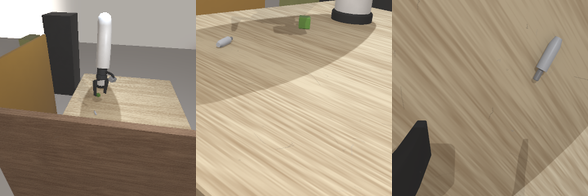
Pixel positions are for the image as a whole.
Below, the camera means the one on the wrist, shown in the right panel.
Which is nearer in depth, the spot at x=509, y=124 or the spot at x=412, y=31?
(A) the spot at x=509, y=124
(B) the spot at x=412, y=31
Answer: (B)
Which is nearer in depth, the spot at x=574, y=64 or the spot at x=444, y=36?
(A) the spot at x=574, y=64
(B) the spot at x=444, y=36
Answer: (B)
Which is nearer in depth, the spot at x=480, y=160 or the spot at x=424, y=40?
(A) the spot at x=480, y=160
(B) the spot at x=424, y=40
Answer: (B)
